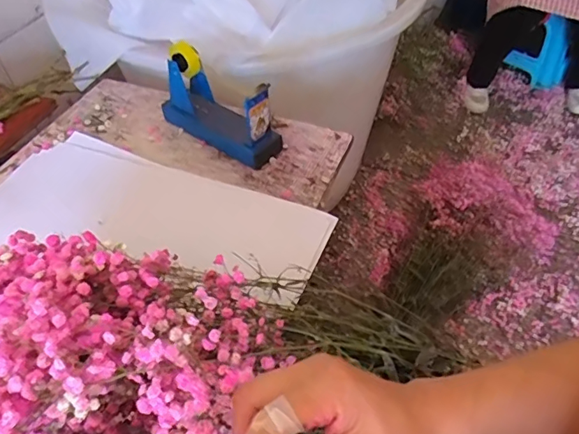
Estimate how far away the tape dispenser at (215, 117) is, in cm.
73.6
